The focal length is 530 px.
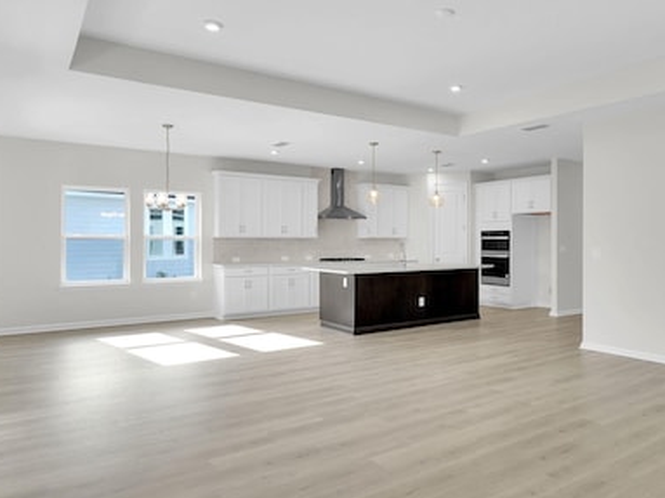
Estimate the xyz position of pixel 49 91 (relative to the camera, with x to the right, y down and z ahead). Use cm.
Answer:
(-256, -146, 543)

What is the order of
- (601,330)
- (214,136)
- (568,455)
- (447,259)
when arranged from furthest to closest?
(447,259) → (214,136) → (601,330) → (568,455)

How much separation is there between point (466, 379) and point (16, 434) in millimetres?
3336

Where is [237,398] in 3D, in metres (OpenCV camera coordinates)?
(-0.73, 1.20, 4.46)

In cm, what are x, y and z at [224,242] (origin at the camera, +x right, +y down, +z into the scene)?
(-175, -12, 943)

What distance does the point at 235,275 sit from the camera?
8974 mm

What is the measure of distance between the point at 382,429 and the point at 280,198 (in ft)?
21.2

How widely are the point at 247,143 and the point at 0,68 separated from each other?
3346 mm

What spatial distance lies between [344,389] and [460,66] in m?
3.12

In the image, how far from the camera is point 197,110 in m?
5.87

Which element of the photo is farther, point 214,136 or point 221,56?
point 214,136

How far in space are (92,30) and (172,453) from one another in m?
3.26

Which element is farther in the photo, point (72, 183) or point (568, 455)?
point (72, 183)

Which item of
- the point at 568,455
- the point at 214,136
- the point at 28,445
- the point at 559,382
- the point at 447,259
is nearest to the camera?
the point at 568,455

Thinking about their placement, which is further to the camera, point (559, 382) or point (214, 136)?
point (214, 136)

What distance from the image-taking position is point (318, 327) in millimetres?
7967

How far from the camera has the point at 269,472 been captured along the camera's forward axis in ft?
9.88

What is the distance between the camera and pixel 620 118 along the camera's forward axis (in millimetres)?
5421

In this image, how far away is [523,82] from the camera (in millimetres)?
5267

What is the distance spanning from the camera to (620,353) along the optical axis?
543 cm

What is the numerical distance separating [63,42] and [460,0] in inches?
111

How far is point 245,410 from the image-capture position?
413cm

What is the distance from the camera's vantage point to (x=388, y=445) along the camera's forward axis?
3296 millimetres
